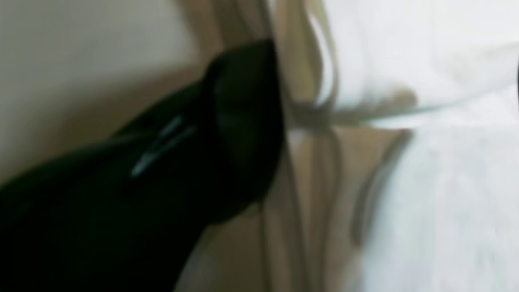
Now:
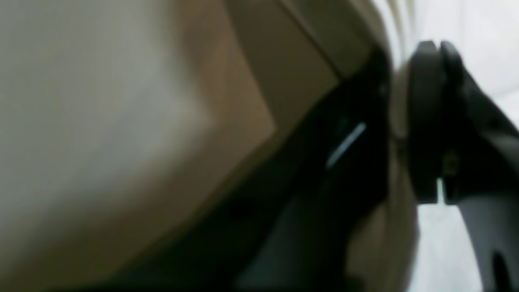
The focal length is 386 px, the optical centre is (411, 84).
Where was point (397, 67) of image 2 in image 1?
moved
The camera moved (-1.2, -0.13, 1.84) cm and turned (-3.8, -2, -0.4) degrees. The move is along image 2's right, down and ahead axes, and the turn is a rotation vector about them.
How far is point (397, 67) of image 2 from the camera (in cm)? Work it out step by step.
Same point in image 1: it moved, so can't triangulate
Estimated depth ≈ 10.6 cm
